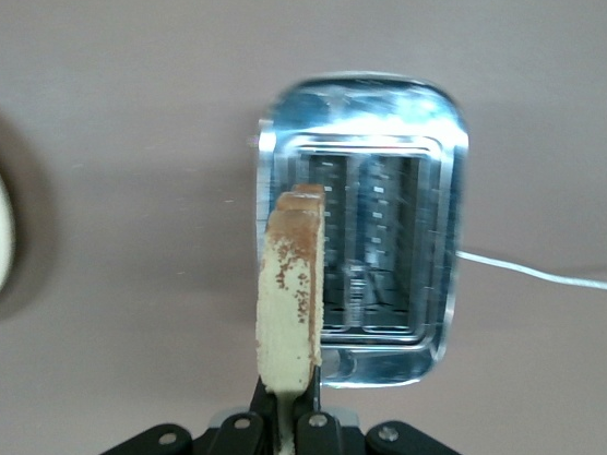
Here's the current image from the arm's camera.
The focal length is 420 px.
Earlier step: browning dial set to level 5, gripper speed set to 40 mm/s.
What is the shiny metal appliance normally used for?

It is used for browning slices of bread with heat.

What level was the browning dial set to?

Level 5

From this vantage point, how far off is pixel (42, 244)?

approx. 529mm

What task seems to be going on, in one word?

Toasting

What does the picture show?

A black gripper holds a slice of bread above a shiny silver toaster on a plain, light surface.

